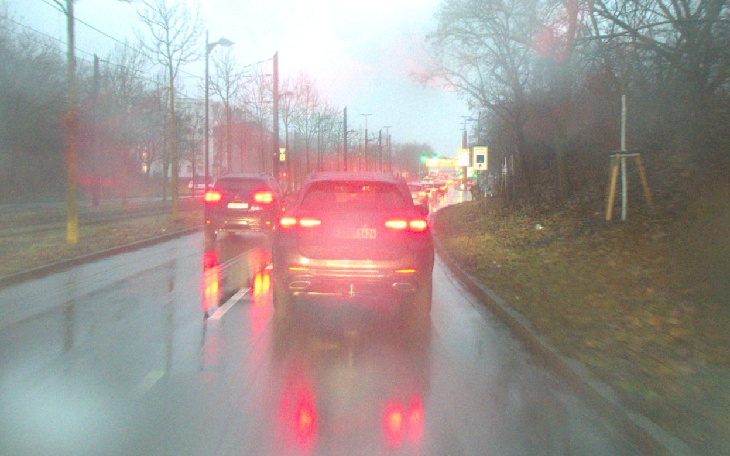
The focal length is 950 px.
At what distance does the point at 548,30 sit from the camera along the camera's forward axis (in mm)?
22117

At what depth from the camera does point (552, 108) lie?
29.0 meters

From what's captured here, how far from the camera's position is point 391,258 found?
9.99m

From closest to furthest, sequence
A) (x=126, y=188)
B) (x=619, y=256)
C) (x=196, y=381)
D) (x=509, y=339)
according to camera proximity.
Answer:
(x=196, y=381) → (x=509, y=339) → (x=619, y=256) → (x=126, y=188)

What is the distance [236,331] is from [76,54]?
38.4 feet

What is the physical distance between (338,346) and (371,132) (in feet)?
7.15

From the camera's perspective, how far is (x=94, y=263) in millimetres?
16919

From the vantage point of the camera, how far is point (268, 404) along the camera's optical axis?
388 inches

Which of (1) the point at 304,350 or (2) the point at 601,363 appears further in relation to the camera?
(1) the point at 304,350

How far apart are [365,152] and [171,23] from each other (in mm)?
21407

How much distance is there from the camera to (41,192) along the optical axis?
246 feet

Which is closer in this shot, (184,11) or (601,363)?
(601,363)

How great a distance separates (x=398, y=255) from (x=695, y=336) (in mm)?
3301

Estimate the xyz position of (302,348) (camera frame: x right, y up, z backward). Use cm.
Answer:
(-65, -119, -995)

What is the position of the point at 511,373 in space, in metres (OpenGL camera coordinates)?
(1.56, -1.47, -10.08)

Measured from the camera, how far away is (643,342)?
26.1 feet

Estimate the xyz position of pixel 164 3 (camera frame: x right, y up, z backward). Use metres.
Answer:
(-6.27, 6.69, -29.32)

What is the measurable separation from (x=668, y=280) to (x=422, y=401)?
2.71m

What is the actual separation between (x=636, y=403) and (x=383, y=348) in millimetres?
4006

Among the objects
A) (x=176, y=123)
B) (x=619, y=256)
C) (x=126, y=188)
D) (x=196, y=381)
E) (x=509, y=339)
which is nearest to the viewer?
(x=196, y=381)

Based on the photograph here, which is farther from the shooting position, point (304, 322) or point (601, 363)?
point (304, 322)

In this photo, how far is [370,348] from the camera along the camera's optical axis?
9945mm

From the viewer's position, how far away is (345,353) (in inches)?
390
